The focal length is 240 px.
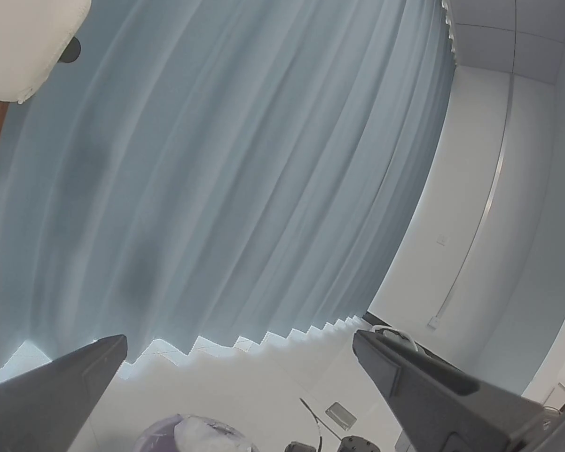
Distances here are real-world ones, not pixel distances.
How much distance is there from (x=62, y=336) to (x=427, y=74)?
6.628 feet

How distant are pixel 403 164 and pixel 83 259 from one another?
1530mm

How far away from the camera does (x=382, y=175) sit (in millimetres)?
1219

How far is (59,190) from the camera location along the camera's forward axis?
0.343 m

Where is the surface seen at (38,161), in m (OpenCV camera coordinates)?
(-0.418, -0.113, 0.281)

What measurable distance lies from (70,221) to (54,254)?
0.289 ft

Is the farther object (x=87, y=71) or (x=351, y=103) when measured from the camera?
(x=351, y=103)

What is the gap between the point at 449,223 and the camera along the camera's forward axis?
1.795 metres

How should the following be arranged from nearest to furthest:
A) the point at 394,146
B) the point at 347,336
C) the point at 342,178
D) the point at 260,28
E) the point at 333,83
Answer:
1. the point at 260,28
2. the point at 333,83
3. the point at 342,178
4. the point at 394,146
5. the point at 347,336

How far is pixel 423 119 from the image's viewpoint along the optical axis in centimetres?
140.7

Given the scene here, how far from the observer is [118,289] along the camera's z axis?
0.528m

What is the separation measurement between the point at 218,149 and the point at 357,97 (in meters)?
0.629

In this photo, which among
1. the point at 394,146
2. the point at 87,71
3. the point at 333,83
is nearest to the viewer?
the point at 87,71

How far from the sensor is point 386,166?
3.963 feet

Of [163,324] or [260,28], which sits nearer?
[260,28]

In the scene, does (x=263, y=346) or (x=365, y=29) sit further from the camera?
(x=263, y=346)

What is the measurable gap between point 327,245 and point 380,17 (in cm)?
100.3

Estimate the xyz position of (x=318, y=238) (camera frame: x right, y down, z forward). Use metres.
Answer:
(0.151, 0.051, 1.016)

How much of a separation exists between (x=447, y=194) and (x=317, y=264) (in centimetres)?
144.6

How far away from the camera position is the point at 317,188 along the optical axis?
34.99 inches

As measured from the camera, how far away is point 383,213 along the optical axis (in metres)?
1.383

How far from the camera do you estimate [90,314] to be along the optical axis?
0.473 m

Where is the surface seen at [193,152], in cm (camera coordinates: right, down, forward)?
(-19.8, -16.8, 51.0)
